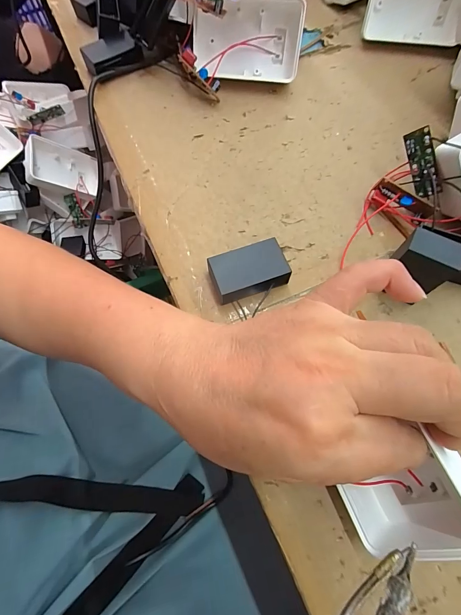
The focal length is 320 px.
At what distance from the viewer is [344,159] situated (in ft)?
0.85

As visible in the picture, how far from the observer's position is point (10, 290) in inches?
7.57

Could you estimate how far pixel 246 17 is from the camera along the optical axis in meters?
0.27

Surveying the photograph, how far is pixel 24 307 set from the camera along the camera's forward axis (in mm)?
189

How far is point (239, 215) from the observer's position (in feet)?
0.79

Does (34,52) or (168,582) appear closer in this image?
(168,582)

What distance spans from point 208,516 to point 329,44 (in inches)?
20.07

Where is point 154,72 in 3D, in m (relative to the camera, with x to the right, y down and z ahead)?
(-0.072, -0.224, 0.300)

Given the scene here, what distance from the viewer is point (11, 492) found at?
9.90 inches

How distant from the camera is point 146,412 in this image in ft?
1.23

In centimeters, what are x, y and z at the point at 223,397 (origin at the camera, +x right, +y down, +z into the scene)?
(-0.3, 3.5, 12.4)

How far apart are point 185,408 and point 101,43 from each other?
13.23 inches

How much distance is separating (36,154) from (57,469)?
37.3 centimetres

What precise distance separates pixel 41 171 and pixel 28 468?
352 millimetres

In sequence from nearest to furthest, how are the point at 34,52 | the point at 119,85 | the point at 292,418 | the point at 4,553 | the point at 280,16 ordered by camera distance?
the point at 292,418, the point at 4,553, the point at 280,16, the point at 119,85, the point at 34,52

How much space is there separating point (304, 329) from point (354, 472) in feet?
0.17

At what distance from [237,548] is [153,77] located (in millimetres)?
482

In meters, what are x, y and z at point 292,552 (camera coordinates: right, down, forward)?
(0.032, 0.127, 0.164)

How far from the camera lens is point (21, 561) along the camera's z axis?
239mm

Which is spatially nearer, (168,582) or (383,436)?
(383,436)

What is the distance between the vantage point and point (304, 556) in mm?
163

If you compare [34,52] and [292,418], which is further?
[34,52]

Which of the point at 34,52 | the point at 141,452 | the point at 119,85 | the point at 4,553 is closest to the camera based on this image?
the point at 4,553
